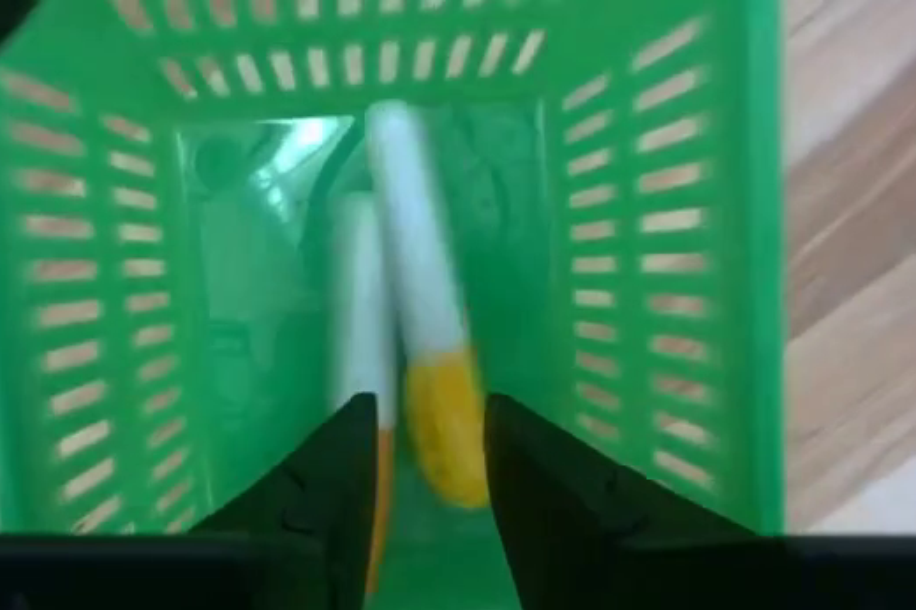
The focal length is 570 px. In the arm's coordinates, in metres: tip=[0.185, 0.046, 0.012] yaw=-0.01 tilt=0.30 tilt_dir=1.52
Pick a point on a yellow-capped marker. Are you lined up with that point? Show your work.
Yellow-capped marker: at (427, 335)
Where the gripper would land: (435, 422)
Error right in the picture ~ -0.001 m
Error up in the picture ~ 0.017 m
Picture right, in the arm's axes = (cos(yaw), sin(yaw)) = (cos(-0.01), sin(-0.01)) = (1.000, -0.010)
Picture up, in the arm's axes = (-sin(yaw), cos(yaw)) = (0.010, 1.000)
Move = error right * picture right + error up * picture up = -0.001 * (1.000, -0.010) + 0.017 * (0.010, 1.000) = (-0.001, 0.017) m
New position = tip + move = (0.185, 0.046) + (-0.001, 0.017) = (0.184, 0.063) m
Distance to move = sqrt((-0.001)**2 + 0.017**2) = 0.017 m
Lined up (within 0.02 m)? 0.017 < 0.02, so yes
